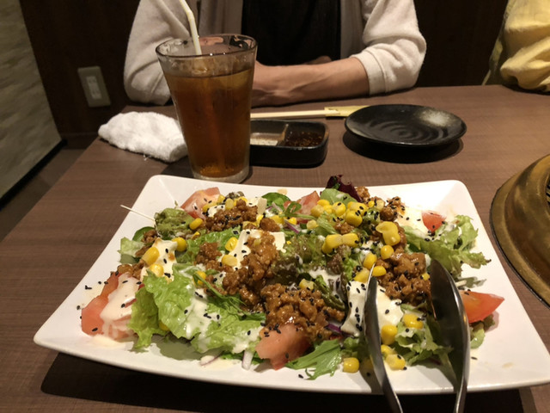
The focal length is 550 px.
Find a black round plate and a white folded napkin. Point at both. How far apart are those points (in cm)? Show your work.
Black round plate: at (406, 126), depth ≈ 64.3 cm
White folded napkin: at (146, 135), depth ≈ 65.8 cm
Offset in the image plane ≈ 30.7 cm
Depth offset = 65.8 − 64.3 = 1.5 cm
Distance = √(offset in the image plane² + depth offset²) = √(30.7² + 1.5²) = 30.7 cm
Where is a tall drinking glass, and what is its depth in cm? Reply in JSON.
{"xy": [213, 101], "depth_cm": 53.1}
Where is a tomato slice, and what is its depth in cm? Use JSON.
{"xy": [283, 345], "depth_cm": 37.4}
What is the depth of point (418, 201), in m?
0.494
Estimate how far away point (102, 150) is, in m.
0.669
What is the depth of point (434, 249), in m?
0.413
